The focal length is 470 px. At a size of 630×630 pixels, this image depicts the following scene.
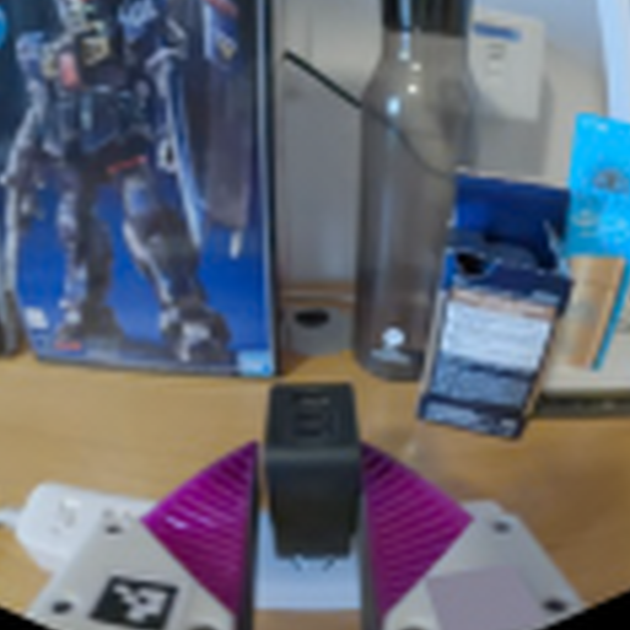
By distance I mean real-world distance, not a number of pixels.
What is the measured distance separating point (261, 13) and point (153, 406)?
0.240 m

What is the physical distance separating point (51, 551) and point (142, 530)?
0.385 ft

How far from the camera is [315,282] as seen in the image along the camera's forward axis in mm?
445

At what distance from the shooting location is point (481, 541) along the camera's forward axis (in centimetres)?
9.7

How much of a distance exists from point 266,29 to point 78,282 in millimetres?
190

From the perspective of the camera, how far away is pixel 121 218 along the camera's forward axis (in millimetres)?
247

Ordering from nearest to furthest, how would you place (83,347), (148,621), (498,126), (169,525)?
1. (148,621)
2. (169,525)
3. (83,347)
4. (498,126)

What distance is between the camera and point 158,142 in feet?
0.731

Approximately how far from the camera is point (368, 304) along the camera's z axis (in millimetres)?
299

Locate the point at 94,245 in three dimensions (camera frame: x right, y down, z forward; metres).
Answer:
(-0.131, -0.039, 0.257)

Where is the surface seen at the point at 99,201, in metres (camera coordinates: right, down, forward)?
(-0.122, -0.062, 0.241)

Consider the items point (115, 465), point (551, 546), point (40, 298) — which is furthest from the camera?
point (40, 298)

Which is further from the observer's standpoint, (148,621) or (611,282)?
(611,282)

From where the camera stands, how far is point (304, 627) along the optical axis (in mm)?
170

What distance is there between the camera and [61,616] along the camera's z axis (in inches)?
2.53

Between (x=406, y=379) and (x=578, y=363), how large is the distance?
0.120m

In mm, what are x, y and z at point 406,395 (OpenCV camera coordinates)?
(60, 54, 305)

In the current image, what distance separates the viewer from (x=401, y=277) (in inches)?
10.92

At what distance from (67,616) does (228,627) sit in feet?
0.102

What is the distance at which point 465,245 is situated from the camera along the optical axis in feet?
0.762

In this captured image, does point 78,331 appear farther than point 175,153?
Yes

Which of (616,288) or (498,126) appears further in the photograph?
(498,126)

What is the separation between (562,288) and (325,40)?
282 millimetres
